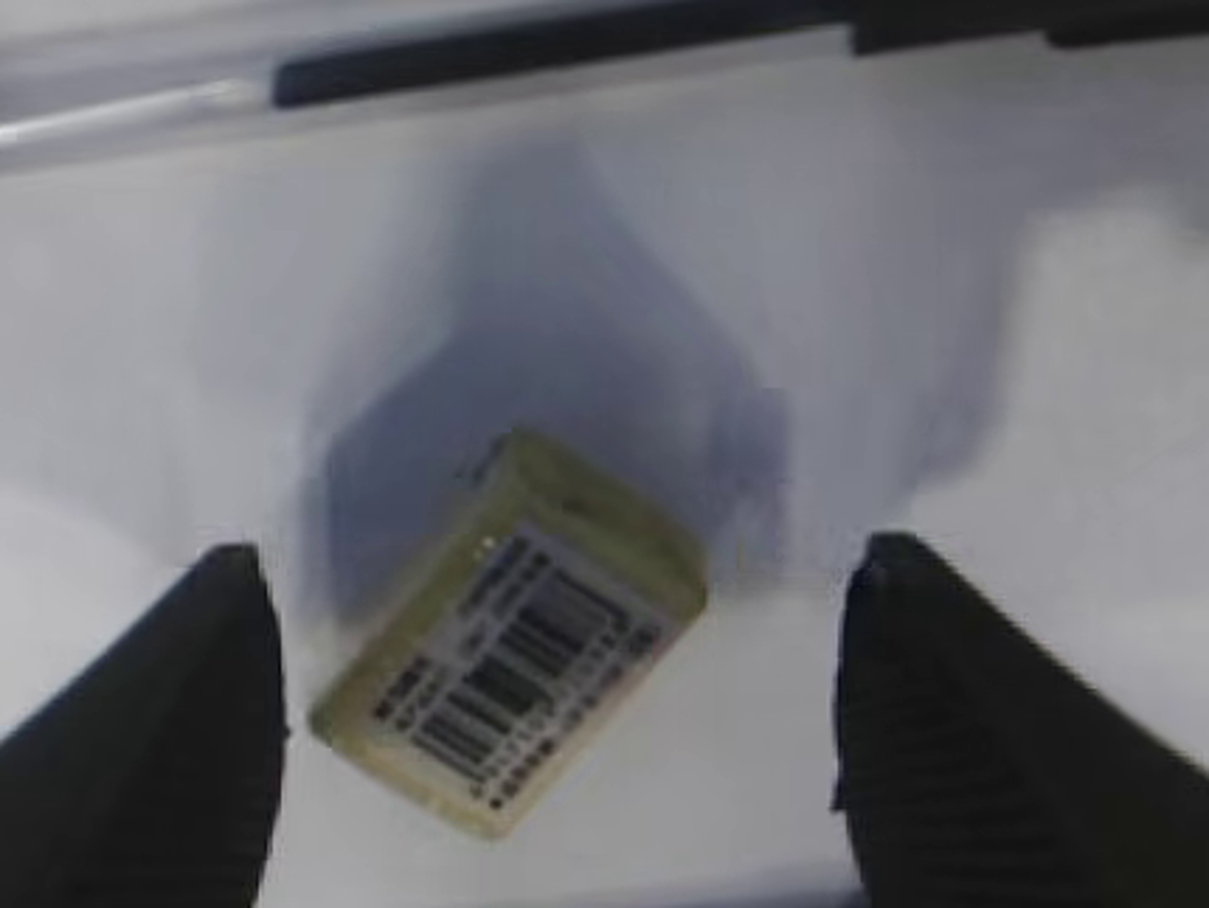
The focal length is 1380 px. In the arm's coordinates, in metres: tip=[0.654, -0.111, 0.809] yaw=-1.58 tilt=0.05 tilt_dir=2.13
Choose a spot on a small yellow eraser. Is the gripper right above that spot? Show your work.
Small yellow eraser: at (510, 673)
Spot straight below the gripper: (549, 577)
Gap right in the picture ≈ -0.004 m
Gap up in the picture ≈ -0.008 m
Picture right, in the arm's axes = (cos(yaw), sin(yaw)) = (cos(-1.58), sin(-1.58)) = (-0.009, -1.000)
Picture up, in the arm's axes = (-sin(yaw), cos(yaw)) = (1.000, -0.009)
Move = gap right * picture right + gap up * picture up = -0.004 * (-0.009, -1.000) + (-0.008) * (1.000, -0.009) = (-0.008, 0.004) m
Goal = tip + move = (0.654, -0.111) + (-0.008, 0.004) = (0.646, -0.107) m
Distance to move = sqrt((-0.008)^2 + 0.004^2) = 0.009 m
Lined up (within 0.02 m)? 0.009 < 0.02, so yes
